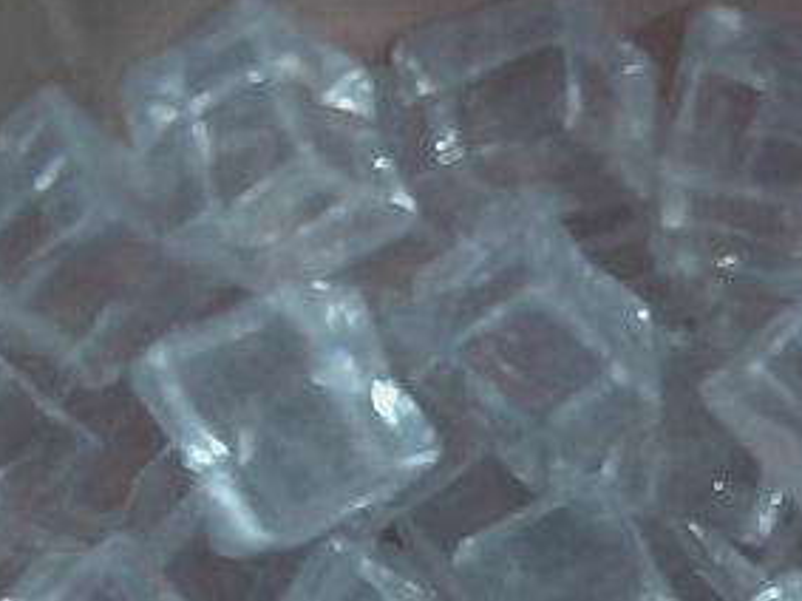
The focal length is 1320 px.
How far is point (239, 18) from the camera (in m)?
0.136
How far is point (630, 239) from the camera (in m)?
0.149
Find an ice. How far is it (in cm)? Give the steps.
Position in the image: (281, 406)
Opposite edges: (231, 312), (344, 518)
Apparent size = √((344 − 231)² + (518 − 312)²) = 235 px
True size ≈ 2.6 cm
Depth = focal length × true size ÷ apparent size = 1320 × 2.6 ÷ 235 = 14.6 cm
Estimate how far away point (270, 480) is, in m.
0.147
